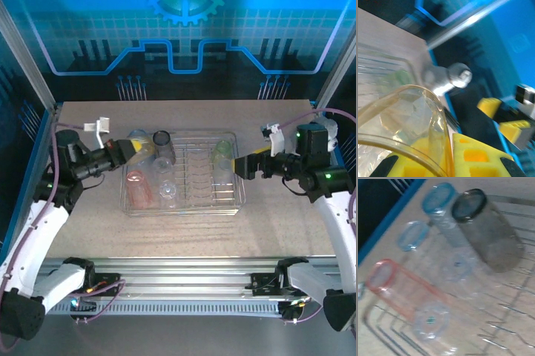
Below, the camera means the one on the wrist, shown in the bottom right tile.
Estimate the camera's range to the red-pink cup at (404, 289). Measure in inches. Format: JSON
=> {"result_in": 15.9}
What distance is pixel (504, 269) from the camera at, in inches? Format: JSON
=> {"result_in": 17.4}
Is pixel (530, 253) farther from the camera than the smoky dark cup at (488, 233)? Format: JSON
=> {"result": true}
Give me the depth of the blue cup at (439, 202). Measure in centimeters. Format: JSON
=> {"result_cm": 42.2}
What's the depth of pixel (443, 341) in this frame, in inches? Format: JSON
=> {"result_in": 13.7}
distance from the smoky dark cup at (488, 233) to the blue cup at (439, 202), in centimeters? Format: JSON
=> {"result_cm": 10.3}
